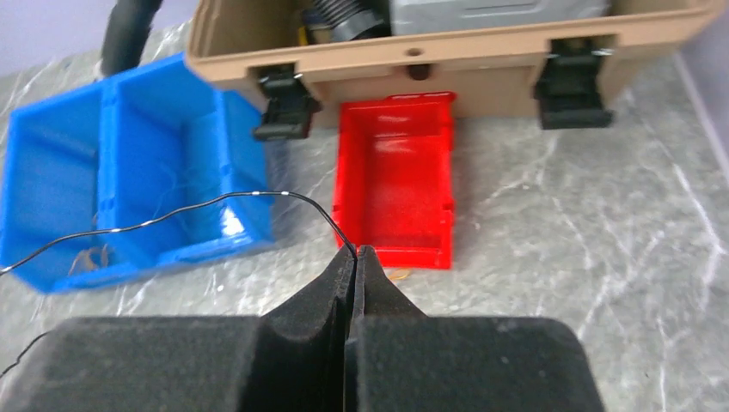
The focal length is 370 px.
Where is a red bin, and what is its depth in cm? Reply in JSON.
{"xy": [393, 197], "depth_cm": 45.7}
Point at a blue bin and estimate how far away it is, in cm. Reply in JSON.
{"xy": [132, 148], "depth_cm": 45.4}
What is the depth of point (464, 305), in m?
0.41
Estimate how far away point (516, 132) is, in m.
0.45
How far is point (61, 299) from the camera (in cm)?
52.3
